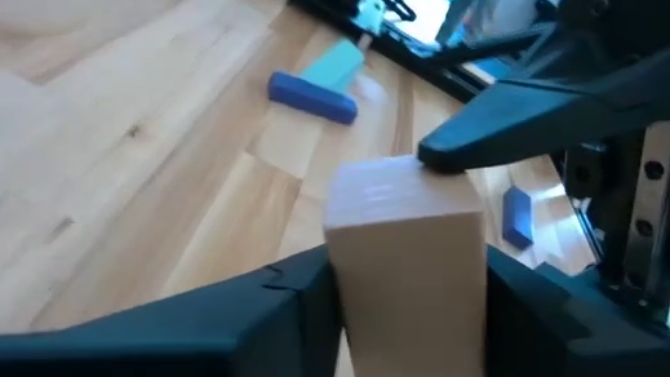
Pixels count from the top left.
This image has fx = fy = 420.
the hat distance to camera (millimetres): hat not visible
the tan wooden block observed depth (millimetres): 82
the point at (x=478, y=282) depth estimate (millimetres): 82
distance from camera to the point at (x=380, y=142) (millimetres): 372
